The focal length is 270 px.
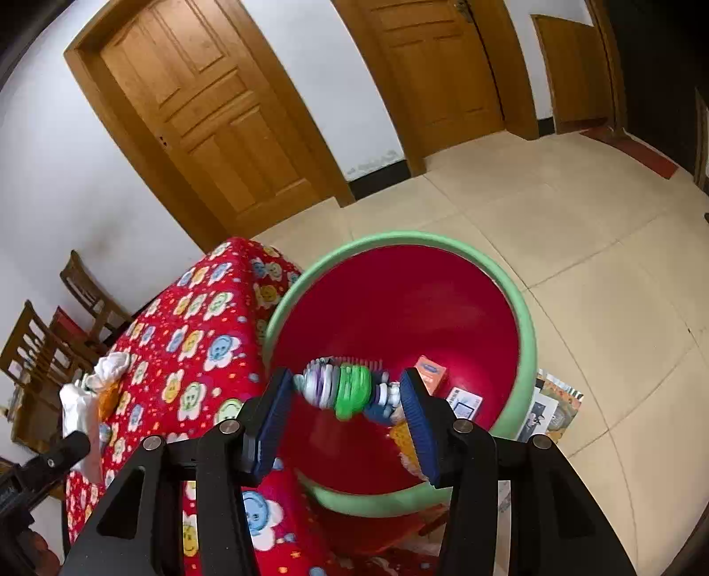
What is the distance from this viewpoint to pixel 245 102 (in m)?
1.130

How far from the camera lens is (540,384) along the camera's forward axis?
32.0 centimetres

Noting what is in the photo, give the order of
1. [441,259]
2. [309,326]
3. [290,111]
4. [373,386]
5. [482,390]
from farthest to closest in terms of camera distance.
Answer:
[290,111] > [482,390] > [309,326] > [441,259] > [373,386]

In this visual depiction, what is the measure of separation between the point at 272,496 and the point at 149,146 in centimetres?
179.2

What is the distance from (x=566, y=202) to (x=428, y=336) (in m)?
1.069

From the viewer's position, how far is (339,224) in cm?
139.7

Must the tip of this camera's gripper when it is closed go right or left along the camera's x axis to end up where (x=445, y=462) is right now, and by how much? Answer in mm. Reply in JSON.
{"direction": "right", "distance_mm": 26}

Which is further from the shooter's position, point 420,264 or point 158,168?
point 158,168

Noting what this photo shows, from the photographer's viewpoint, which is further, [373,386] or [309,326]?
[309,326]

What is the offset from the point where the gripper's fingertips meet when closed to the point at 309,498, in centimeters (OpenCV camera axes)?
(-2.6, 8.7, 1.1)

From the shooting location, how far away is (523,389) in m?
0.127

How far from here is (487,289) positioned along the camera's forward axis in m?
0.210

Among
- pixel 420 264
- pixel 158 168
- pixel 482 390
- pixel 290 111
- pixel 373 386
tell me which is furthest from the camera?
pixel 158 168

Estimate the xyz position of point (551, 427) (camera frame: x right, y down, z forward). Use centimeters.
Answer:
(28.2, 17.3, 27.5)

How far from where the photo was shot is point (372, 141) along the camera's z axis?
4.074 ft

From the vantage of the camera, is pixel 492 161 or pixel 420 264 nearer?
pixel 420 264

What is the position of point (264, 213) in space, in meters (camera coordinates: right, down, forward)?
(-0.545, -0.578, 1.649)

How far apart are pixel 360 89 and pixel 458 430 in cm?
143.7

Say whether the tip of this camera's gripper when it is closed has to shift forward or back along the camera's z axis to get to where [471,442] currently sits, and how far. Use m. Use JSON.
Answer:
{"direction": "back", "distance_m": 0.063}

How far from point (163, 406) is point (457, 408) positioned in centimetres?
36.0

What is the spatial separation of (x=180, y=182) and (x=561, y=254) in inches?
77.01

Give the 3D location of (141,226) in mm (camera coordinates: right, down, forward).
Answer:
(-1307, -484, 1317)

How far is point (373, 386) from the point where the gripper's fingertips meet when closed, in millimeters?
20

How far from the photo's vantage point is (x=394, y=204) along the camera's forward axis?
51.55 inches

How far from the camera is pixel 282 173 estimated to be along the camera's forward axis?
1.484 metres

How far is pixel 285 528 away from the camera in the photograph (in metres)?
0.107

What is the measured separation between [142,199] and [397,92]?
154.3cm
